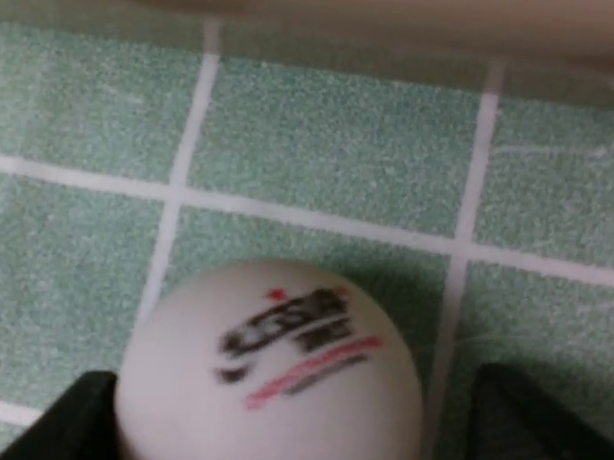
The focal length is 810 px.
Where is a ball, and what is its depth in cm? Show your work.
Location: (267, 394)
Opposite edges: (116, 393), (420, 393)
Size in the image = 420 - 116 = 304 px
Physical size ≈ 3.9 cm
Distance from the camera = focal length · physical size / size in the image = 810 · 3.9 / 304 = 10.4 cm
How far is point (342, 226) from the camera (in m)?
0.14
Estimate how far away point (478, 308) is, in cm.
13.3
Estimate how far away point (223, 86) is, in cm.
14.6
